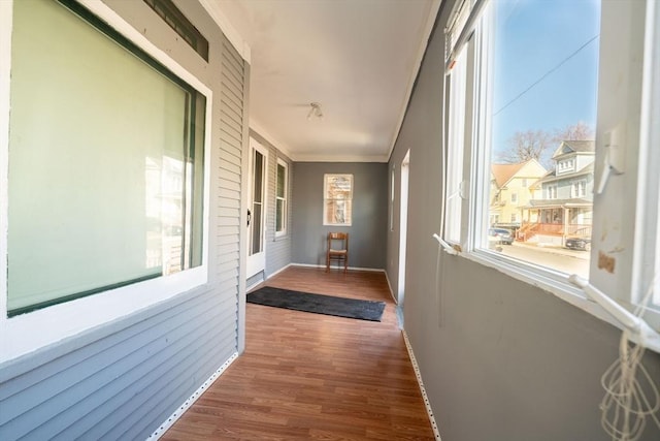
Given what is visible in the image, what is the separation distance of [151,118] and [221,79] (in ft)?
2.32

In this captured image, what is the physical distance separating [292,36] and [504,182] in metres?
1.97

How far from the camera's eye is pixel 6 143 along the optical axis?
30.0 inches

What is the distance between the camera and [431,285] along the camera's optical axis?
161cm

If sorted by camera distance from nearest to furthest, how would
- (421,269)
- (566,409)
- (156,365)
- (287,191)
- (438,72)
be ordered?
(566,409) < (156,365) < (438,72) < (421,269) < (287,191)

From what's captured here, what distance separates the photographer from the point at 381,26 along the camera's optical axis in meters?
1.90

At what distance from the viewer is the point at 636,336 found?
0.36m

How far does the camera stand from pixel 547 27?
2.25 feet

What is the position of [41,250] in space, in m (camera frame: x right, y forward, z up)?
(-0.98, 0.88, -0.10)

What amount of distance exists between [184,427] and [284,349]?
0.94 meters

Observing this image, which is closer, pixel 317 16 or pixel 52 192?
pixel 52 192

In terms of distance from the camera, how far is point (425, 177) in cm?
188

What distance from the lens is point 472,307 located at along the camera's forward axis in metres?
1.01

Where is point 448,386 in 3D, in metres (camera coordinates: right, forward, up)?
(0.58, 1.26, -0.81)

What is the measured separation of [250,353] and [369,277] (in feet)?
11.1

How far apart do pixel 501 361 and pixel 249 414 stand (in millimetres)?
1445

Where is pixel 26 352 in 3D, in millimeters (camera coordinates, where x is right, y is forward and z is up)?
(-944, 802, -410)

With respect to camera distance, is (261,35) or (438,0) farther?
(261,35)

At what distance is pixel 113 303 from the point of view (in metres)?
1.08

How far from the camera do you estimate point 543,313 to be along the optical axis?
0.60 metres

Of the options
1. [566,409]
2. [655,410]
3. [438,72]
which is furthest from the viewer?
[438,72]

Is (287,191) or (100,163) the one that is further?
(287,191)

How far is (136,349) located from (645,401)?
1.62m
